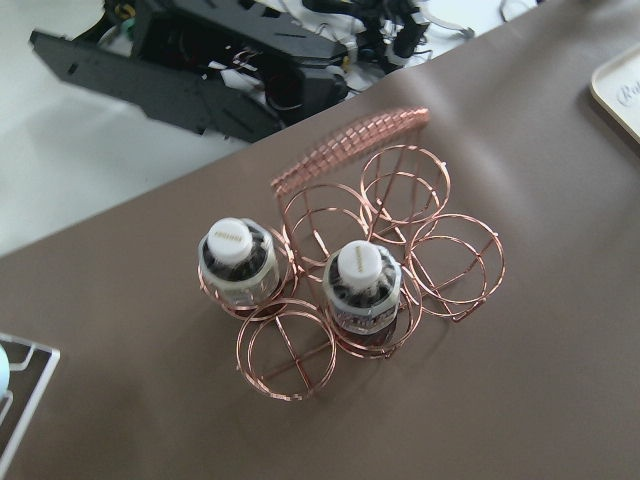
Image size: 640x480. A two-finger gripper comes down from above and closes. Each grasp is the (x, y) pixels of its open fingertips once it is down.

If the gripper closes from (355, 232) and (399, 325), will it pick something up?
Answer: Yes

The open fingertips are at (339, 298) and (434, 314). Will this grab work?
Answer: No

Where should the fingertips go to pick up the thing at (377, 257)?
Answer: [[315, 284], [408, 291]]

